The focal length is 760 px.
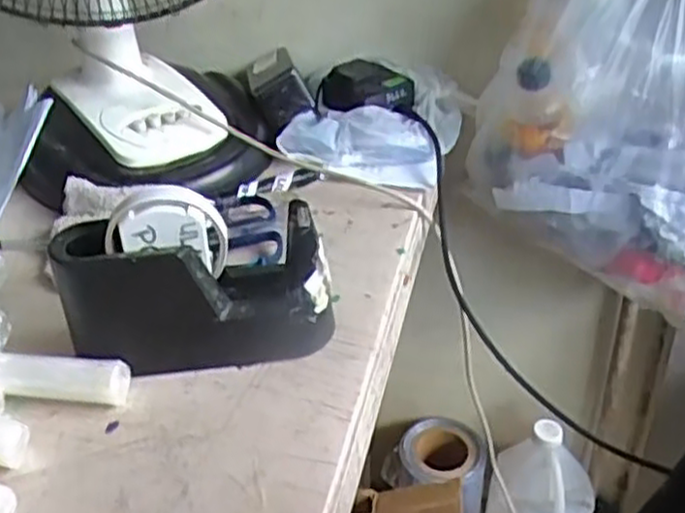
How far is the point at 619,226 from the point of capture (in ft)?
2.492

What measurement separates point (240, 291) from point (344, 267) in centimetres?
11.0

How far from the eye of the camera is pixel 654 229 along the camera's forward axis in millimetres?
746

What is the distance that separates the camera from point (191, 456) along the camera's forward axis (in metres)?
0.488

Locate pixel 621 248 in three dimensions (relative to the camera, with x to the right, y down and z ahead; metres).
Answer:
(0.275, -0.008, 0.769)

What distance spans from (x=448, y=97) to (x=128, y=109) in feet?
1.139

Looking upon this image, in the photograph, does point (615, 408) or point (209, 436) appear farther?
point (615, 408)

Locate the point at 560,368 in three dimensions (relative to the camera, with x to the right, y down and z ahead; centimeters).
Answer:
(29.8, 15.3, 106.4)

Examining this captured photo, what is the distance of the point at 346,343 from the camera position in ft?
1.868

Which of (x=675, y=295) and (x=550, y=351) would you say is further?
(x=550, y=351)

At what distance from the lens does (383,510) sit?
1.010m

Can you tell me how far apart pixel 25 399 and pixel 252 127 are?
35.0 centimetres

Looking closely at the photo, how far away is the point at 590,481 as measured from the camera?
1.152 m

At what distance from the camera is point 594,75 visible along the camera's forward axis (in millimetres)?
760

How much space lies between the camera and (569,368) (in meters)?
1.064

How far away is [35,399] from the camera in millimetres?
534

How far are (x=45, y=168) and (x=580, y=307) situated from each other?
0.660m

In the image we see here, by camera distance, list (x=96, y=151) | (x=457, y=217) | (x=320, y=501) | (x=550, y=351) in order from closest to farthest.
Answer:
(x=320, y=501) < (x=96, y=151) < (x=457, y=217) < (x=550, y=351)

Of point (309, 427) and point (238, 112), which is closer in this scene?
point (309, 427)

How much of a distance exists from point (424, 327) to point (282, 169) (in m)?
0.423

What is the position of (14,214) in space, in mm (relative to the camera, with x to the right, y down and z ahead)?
(-327, -42, 746)

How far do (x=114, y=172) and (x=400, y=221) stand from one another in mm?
283

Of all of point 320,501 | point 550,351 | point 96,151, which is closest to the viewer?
point 320,501
